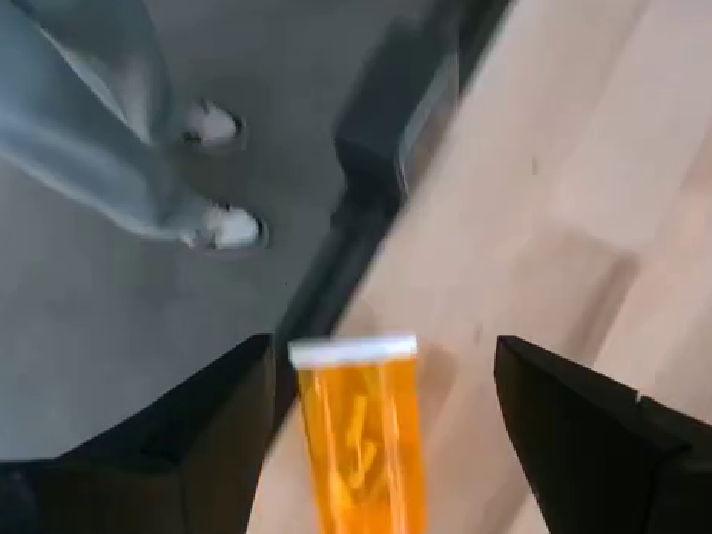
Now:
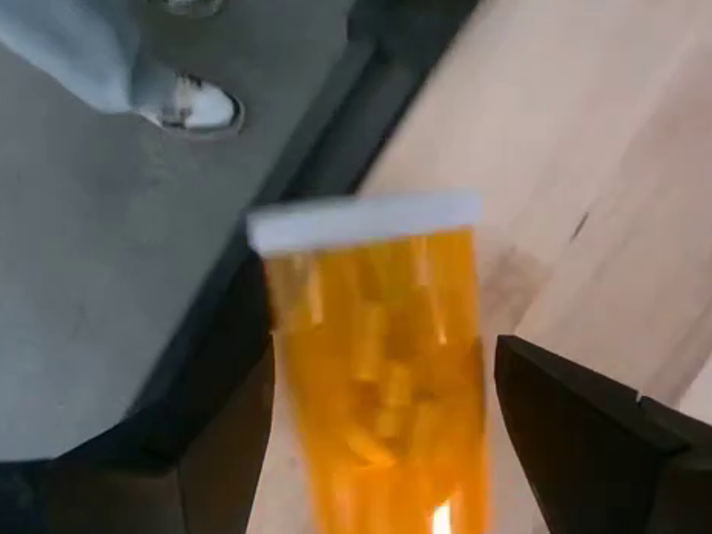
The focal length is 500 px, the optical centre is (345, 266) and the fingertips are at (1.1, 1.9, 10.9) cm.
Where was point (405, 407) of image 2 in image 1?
[369, 470]
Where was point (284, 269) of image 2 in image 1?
[308, 378]
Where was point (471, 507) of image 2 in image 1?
[412, 514]
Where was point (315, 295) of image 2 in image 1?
[325, 396]
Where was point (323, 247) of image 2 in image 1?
[330, 367]
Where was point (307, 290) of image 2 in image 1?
[320, 393]
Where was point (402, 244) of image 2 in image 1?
[373, 368]
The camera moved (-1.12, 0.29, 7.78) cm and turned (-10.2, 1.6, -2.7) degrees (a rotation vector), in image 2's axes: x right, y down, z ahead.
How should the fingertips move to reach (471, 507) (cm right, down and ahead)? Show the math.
In image 1: (412, 514)
Lens distortion: small
Without the rotation = (412, 514) rotated by (10.2, -1.6, 2.7) degrees = (385, 413)
Shift in y = 413 - 507 = -94 px
Pixels from centre = 413 - 266 = 147 px
Depth = (focal length · move down - pixels from centre · move ahead) / shift = (500 · 0.29 - 147 · 7.78) / (-94) = (145 - 1143.66) / (-94) = -998.66 / (-94) = 10.6 cm
Right of the camera = (x - centre x) · depth / focal length = (471 - 345) · 10.6 / 500 = 2.7 cm
Down from the camera = (y - centre y) · depth / focal length = (507 - 266) · 10.6 / 500 = 5.1 cm
Offset = (right, down, depth) - fingertips = (2.7, 5.1, 10.6) - (1.1, 1.9, 10.9) = (1.6, 3.2, -0.3) cm
Is that point where the fingertips would close? no
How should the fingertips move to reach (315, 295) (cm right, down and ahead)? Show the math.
In image 1: (325, 396)
Lens distortion: small
Without the rotation = (325, 396) rotated by (10.2, -1.6, 2.7) degrees = (308, 303)
Shift in y = 303 - 295 = 8 px, too small to triangulate
Depth by eye ≈ 10.9 cm
Right of the camera = (x - centre x) · depth / focal length = (315 - 345) · 10.9 / 500 = -0.7 cm
Down from the camera = (y - centre y) · depth / focal length = (295 - 266) · 10.9 / 500 = 0.6 cm
Offset = (right, down, depth) - fingertips = (-0.7, 0.6, 10.9) - (1.1, 1.9, 10.9) = (-1.8, -1.3, 0.0) cm
Is that point where the fingertips would close? maybe
